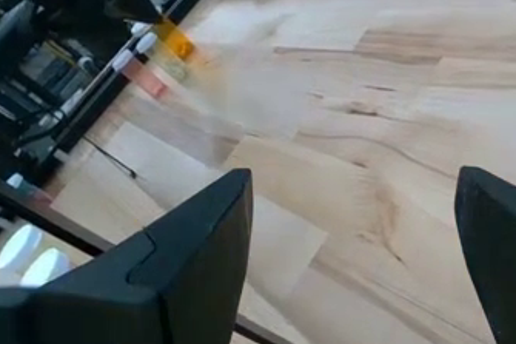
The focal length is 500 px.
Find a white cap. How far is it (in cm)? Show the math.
Pixel: (48, 264)
Edges: (20, 280), (66, 255)
Apparent size = sqrt((66 - 20)^2 + (280 - 255)^2) = 52 px
Actual size: about 2.7 cm
Depth = focal length * actual size / apparent size = 500 * 2.7 / 52 = 26.0 cm
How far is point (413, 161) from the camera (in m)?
0.28
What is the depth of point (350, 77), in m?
0.37
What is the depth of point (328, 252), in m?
0.27
